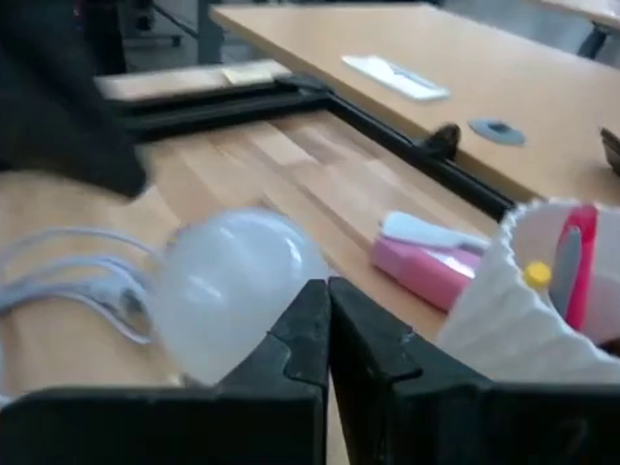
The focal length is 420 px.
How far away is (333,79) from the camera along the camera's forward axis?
65.0cm

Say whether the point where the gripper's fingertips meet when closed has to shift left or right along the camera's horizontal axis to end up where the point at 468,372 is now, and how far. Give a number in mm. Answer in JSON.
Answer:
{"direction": "right", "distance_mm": 18}

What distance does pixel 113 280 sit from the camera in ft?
0.915

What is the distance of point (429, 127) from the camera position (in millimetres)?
554

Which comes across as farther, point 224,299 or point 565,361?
point 565,361

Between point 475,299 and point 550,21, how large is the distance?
287.6cm

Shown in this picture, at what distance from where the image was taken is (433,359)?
0.065 metres

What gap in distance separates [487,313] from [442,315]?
13.0 cm

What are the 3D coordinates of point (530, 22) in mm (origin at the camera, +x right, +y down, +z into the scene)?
(1330, -1272, 2567)

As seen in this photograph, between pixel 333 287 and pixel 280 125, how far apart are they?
0.431 m

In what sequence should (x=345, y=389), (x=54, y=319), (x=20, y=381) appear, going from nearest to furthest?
(x=345, y=389) → (x=20, y=381) → (x=54, y=319)

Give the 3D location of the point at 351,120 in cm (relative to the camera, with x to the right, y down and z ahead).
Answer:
(5.2, -14.0, 52.4)

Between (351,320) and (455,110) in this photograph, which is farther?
(455,110)

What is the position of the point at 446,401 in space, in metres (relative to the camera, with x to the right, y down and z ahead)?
(0.014, 0.017, 0.044)

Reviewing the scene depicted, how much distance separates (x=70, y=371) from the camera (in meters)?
0.229

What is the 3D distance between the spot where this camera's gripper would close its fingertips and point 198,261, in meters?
0.040

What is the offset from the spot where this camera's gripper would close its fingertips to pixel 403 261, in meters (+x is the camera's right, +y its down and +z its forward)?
(0.063, 0.003, 0.202)

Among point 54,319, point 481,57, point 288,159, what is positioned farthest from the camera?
point 481,57

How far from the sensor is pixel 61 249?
11.79 inches

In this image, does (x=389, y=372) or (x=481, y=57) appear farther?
(x=481, y=57)

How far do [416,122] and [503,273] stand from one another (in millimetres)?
423

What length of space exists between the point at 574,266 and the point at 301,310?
0.152m

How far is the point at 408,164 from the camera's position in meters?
0.475

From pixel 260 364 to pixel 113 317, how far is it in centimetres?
23.2

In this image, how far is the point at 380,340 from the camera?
0.071 meters

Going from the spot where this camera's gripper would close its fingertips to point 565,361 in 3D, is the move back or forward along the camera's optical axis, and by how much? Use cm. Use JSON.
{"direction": "forward", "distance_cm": 4.1}

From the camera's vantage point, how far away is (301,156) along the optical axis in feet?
1.485
